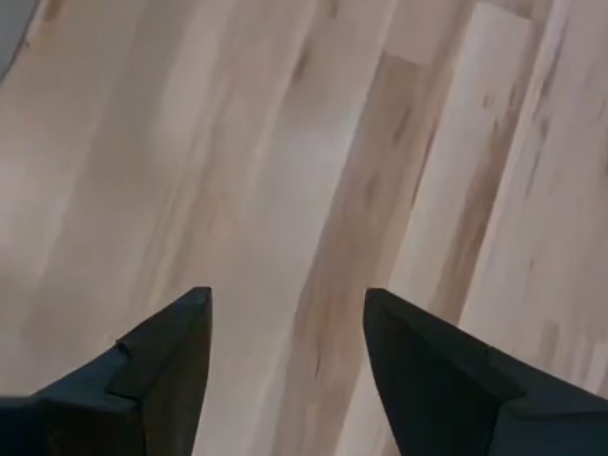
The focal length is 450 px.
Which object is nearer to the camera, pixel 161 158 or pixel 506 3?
pixel 161 158

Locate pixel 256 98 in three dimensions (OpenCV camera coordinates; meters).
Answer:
(-0.027, -0.072, 0.253)

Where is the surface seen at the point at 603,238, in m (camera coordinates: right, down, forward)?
(0.171, 0.006, 0.279)

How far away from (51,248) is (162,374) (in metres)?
0.201

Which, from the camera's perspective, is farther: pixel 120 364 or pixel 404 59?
pixel 404 59

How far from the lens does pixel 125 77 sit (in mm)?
242

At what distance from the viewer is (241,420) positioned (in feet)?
0.775

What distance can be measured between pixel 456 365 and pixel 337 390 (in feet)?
0.610

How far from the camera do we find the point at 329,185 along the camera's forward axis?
0.255 meters

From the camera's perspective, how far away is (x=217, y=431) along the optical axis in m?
0.233

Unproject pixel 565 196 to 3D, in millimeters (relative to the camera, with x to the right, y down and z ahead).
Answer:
(149, -18, 277)

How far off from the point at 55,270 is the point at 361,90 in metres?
0.196

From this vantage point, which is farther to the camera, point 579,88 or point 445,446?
point 579,88

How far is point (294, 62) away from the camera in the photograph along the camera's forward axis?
258 millimetres

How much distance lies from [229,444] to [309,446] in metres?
0.042

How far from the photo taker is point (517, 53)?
0.280 meters

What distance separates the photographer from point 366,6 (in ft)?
0.879

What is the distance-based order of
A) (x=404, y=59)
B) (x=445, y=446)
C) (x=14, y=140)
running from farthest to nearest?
(x=404, y=59), (x=14, y=140), (x=445, y=446)

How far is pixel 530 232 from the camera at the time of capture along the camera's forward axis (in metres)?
0.272

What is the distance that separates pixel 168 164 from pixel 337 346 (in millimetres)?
135

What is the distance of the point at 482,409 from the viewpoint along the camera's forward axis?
6.7 centimetres

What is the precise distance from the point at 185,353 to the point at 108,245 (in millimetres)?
180

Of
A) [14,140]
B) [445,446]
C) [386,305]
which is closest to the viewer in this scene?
[445,446]
